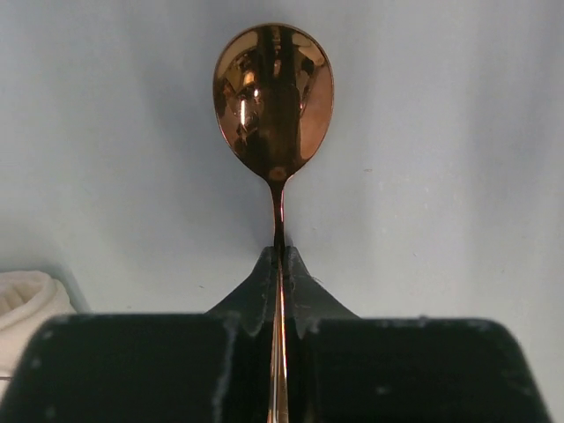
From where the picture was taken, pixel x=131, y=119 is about 12.6 cm away.
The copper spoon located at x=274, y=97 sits 11.4 cm from the camera.
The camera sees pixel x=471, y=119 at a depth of 12.6 cm.
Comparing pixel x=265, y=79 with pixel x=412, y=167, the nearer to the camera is pixel x=265, y=79.
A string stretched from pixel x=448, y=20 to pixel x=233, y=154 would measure 8.6 cm.
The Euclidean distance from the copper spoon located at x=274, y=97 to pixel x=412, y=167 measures 6.0 cm.
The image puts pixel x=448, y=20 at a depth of 11.2 cm.
